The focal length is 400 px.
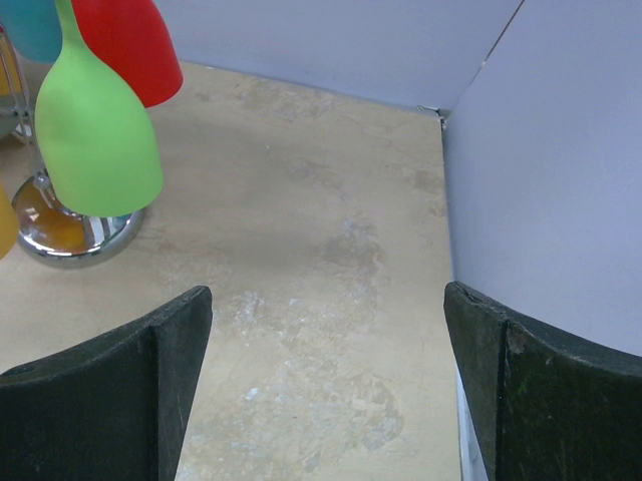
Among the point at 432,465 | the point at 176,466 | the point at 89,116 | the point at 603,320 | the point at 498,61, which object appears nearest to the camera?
the point at 176,466

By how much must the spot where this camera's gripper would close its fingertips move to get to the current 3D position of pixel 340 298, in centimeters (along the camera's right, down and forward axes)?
(1.8, 5.2, 36.2)

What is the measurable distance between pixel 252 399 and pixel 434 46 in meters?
0.584

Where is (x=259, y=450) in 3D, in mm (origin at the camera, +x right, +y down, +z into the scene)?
(-73, 218, 416)

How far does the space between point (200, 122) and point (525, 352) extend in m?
0.598

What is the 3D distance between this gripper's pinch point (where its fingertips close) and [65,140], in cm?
21.9

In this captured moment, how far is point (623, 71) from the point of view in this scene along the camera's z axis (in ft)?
1.201

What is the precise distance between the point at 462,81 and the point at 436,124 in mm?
84

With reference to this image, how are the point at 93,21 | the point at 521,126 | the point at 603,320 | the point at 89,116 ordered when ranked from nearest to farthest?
the point at 89,116
the point at 93,21
the point at 603,320
the point at 521,126

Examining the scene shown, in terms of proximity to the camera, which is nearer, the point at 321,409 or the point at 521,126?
the point at 321,409

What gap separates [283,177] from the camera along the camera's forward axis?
57.9 cm

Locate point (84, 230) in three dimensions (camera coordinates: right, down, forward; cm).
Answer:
(-28.9, -1.8, 46.4)

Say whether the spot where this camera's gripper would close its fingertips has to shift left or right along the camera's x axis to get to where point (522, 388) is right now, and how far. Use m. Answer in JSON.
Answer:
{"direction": "right", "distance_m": 0.046}

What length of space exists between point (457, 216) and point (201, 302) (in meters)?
0.549

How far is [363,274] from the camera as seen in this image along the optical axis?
53.4cm

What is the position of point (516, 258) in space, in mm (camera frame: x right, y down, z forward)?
(231, 15, 481)

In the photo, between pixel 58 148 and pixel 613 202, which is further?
pixel 613 202

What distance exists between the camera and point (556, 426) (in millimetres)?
76

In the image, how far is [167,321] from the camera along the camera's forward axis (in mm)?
109

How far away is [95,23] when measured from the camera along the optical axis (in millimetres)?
302

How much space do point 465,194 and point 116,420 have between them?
612 millimetres

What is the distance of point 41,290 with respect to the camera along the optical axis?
44.5 cm

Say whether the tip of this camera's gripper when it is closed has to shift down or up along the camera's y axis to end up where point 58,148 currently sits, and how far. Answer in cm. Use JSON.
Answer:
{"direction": "up", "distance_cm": 8.1}

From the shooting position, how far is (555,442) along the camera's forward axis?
0.077 m

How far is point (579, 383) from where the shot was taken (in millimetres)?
69

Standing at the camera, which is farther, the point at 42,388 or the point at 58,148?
the point at 58,148

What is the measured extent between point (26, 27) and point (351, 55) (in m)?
0.451
